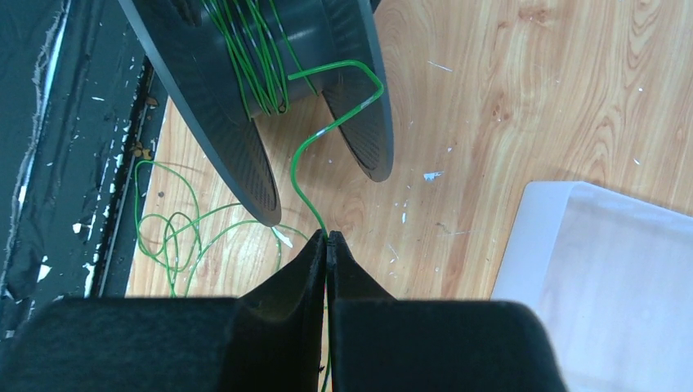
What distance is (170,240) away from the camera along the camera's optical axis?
287mm

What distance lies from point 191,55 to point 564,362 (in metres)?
0.379

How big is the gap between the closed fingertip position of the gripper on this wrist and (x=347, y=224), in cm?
14.9

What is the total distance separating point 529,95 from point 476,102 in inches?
1.95

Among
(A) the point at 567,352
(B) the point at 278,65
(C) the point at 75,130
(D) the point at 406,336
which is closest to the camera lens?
(D) the point at 406,336

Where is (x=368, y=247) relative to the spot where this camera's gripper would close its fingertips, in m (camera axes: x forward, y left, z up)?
(0.151, -0.028, -0.026)

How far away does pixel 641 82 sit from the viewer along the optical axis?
31.2cm

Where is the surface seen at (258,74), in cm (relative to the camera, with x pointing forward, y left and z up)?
(15.8, 3.8, 5.4)

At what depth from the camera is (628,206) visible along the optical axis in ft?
0.945

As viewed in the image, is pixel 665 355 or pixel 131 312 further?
pixel 665 355

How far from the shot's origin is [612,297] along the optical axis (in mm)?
318

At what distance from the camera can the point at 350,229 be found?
0.298 metres

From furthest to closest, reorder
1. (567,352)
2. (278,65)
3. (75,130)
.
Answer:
(567,352) → (75,130) → (278,65)

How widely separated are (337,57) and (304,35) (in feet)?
0.056

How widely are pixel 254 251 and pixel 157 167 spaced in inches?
4.09

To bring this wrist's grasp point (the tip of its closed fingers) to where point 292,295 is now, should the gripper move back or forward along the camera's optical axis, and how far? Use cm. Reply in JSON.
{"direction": "back", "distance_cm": 6.7}

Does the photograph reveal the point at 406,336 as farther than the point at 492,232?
No

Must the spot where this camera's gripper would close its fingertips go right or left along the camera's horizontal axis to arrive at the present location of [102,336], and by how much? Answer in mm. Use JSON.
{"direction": "left", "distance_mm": 16}

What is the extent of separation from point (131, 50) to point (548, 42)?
1.151 ft

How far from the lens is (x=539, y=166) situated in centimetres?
30.9

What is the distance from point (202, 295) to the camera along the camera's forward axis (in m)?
0.291

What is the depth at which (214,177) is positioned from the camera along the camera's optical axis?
28.8cm

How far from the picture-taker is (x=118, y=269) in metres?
0.288

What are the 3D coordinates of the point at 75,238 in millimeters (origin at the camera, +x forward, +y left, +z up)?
(282, 217, -36)

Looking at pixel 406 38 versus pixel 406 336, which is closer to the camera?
pixel 406 336

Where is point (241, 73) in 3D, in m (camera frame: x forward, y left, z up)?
(0.154, 0.045, 0.053)

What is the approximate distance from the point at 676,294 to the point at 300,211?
35.3 cm
